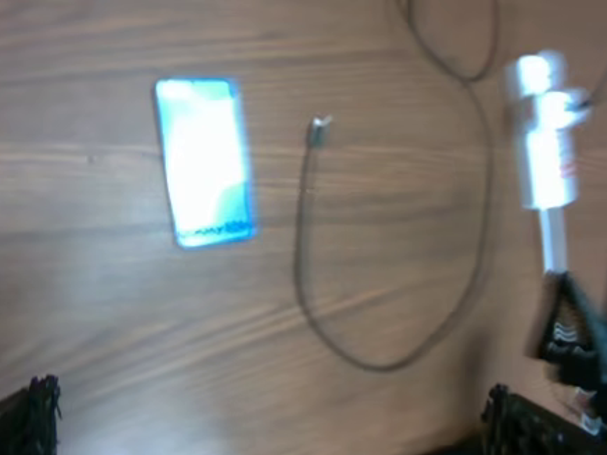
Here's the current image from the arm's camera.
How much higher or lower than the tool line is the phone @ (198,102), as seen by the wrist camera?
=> Just 1.0 cm up.
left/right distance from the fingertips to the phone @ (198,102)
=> Around 7.4 cm left.
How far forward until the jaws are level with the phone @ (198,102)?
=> 37.7 cm or so.
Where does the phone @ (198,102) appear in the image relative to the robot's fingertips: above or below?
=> In the image, the phone @ (198,102) is above the robot's fingertips.
